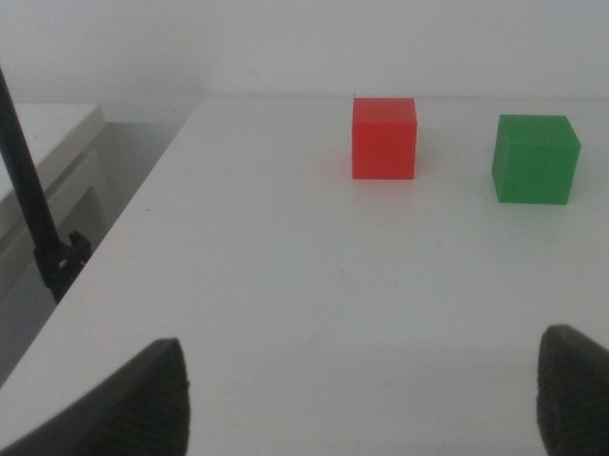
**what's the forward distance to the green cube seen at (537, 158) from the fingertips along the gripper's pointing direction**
Still 302 mm.

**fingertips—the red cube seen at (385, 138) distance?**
349 mm away.

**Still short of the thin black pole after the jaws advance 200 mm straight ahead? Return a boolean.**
True

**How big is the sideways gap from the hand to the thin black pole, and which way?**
About 252 mm to the left, I think.

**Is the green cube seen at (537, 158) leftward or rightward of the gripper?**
right

